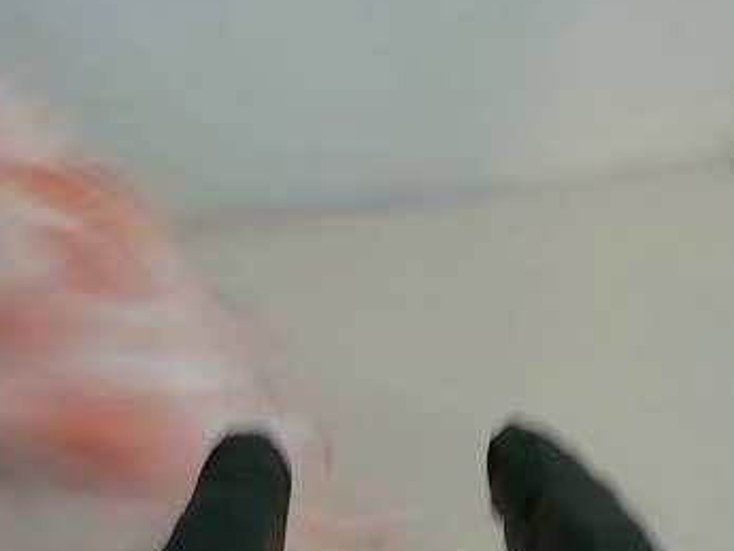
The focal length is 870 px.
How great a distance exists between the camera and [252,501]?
0.082 meters

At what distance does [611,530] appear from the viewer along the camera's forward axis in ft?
0.264

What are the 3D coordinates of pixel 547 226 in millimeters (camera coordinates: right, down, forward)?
(185, -50, 905)

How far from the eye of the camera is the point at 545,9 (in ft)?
2.954

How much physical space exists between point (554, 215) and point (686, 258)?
0.138 meters

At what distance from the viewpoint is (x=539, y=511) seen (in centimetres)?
8.8

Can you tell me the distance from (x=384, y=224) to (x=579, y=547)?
0.798 meters

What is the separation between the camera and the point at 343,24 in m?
0.822

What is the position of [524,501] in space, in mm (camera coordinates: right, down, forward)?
(17, 24, 92)

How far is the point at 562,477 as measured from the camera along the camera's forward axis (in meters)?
0.091

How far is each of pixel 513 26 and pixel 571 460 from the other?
2.790ft

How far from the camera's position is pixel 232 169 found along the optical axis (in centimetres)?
82.9

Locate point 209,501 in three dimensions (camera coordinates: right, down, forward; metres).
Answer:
(-0.015, 0.022, 0.083)

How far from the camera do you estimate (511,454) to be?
101 mm

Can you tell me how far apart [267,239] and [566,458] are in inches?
29.06

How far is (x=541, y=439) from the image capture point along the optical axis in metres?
0.102
